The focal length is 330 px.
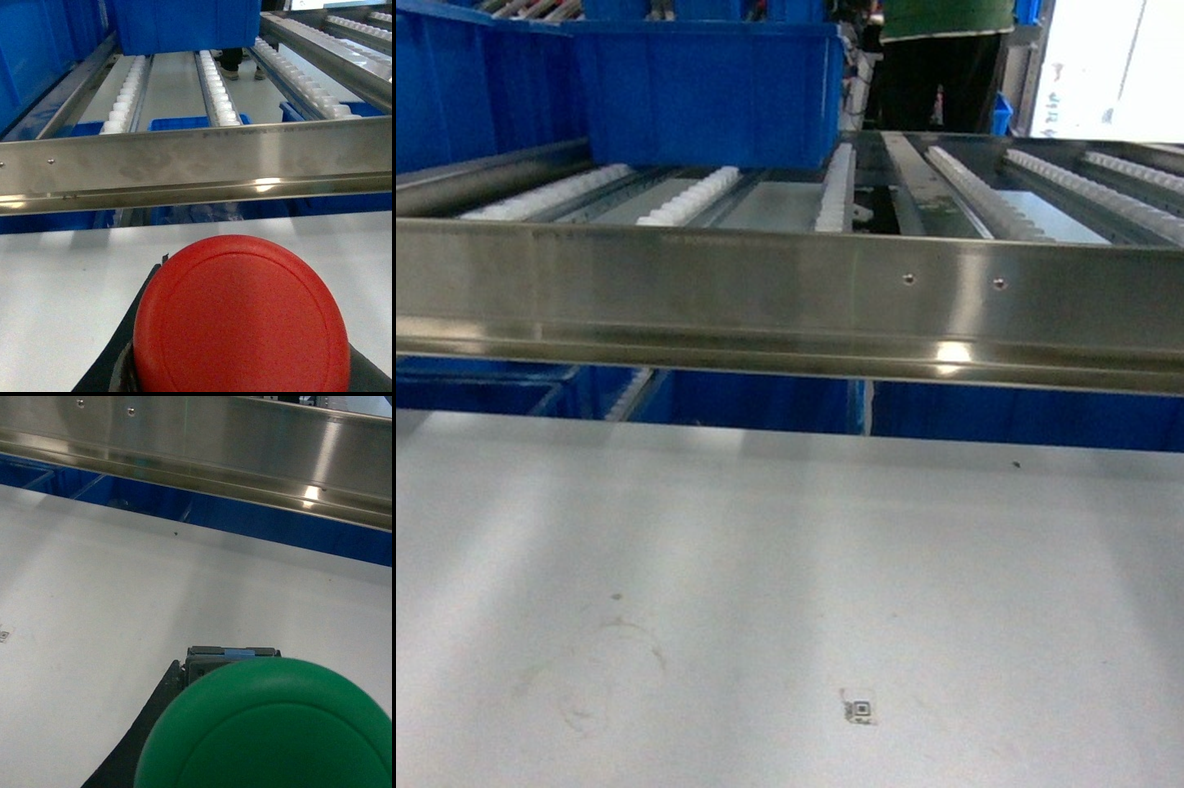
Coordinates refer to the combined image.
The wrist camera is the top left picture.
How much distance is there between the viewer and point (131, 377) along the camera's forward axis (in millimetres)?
60

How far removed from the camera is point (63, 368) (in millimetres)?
342

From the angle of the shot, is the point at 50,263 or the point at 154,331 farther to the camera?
the point at 50,263

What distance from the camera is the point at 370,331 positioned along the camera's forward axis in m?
0.366

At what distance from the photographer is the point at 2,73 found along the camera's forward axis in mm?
420

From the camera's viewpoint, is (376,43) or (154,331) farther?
(376,43)

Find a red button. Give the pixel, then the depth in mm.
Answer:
(241, 322), 63 mm

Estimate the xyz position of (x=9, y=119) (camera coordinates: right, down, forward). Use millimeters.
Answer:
(-253, -104, 434)

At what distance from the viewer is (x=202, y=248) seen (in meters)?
0.069

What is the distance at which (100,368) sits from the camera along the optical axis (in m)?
0.061

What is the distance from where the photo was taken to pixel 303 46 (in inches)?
29.73

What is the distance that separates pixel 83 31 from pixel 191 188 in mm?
564

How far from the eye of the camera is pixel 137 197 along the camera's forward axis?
383 mm

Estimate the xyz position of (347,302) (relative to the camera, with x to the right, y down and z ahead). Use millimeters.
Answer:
(179, 127, 391)

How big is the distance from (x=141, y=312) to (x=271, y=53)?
2.549 feet

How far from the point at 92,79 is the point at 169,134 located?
1.100 feet

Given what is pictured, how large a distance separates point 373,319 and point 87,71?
0.580 m
